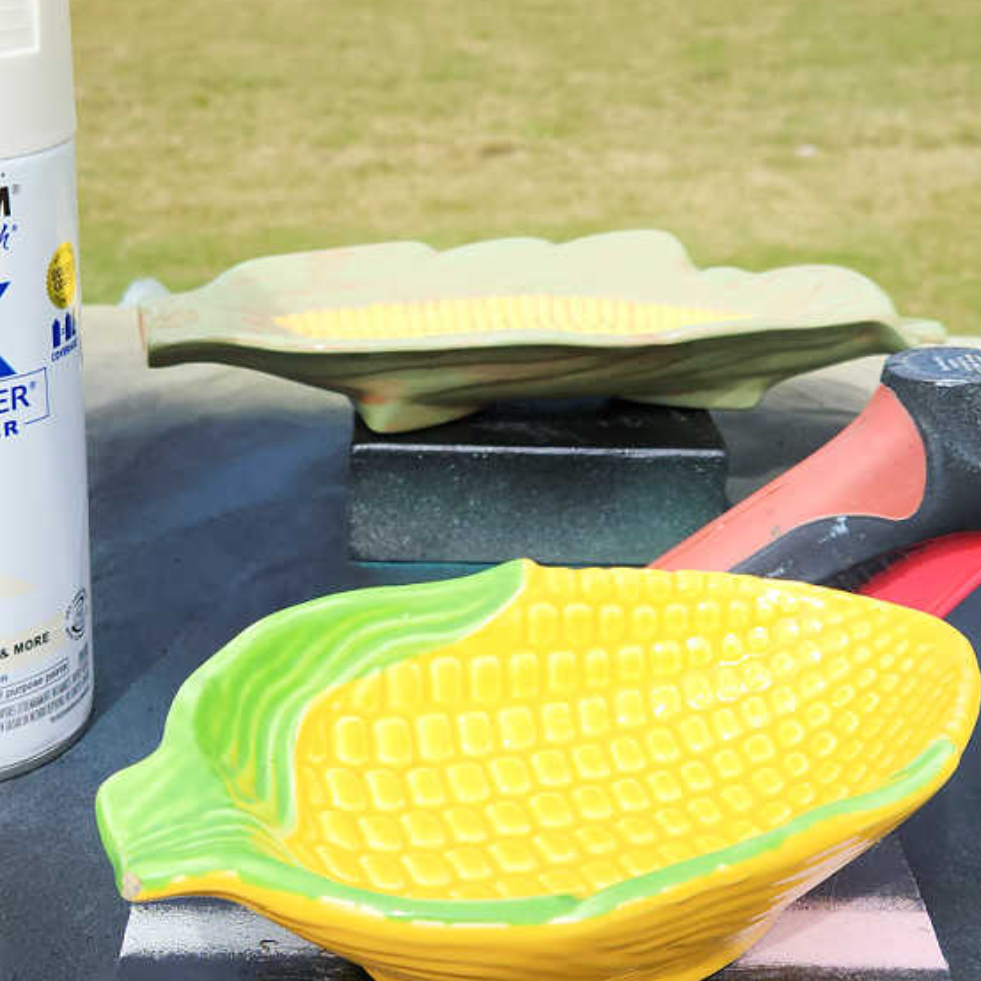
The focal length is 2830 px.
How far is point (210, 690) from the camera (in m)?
0.542
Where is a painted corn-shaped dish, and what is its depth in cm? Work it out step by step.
Pixel: (545, 774)
Edges: (105, 824), (971, 724)
Size in pixels = sqrt((971 - 105)^2 + (824 - 724)^2) = 872 px
Physical size: about 17.4 cm
Depth = focal length * physical size / size in pixels = 2830 * 17.4 / 872 = 56.5 cm
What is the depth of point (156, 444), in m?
0.896
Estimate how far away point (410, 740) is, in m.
0.569
